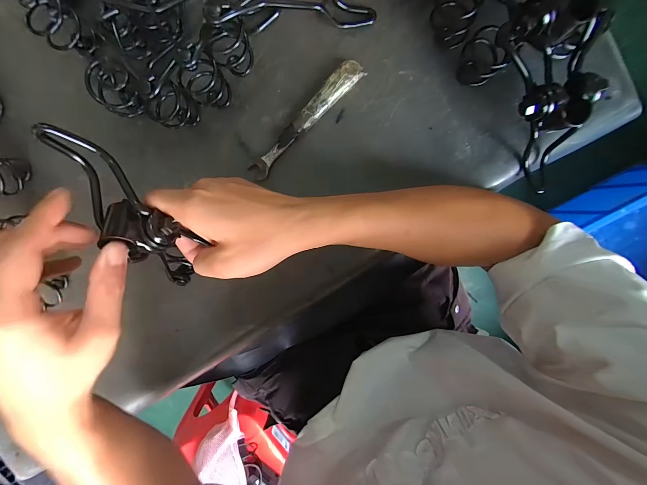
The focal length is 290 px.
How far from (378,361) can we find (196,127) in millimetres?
429

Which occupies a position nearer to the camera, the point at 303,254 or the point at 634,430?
the point at 634,430

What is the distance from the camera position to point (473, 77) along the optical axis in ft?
1.052

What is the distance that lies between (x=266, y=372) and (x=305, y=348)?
0.244ft

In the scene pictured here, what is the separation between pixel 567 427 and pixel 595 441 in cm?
1.7

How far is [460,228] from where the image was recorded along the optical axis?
0.282m

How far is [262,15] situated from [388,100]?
168 mm

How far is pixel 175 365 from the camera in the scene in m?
0.376

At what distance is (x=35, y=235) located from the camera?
0.602 feet

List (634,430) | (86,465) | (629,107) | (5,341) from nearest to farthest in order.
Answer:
(5,341)
(634,430)
(86,465)
(629,107)

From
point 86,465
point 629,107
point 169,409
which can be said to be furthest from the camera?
point 169,409

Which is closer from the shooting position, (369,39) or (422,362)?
(369,39)

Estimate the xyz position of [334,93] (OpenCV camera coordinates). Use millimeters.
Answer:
(13, -164, 318)

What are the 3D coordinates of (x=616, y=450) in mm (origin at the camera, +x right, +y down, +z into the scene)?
(196, 139, 193)

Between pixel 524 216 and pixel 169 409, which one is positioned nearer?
pixel 524 216

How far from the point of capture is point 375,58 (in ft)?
1.071

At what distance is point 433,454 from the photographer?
0.290 metres

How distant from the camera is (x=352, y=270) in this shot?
35.4cm

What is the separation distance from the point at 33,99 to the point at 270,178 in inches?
11.59

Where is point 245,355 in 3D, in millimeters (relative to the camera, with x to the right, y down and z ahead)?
(-124, 180, 458)

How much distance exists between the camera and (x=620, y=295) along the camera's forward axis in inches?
9.00

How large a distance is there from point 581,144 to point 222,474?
83.0 centimetres

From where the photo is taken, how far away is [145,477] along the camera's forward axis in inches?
11.15
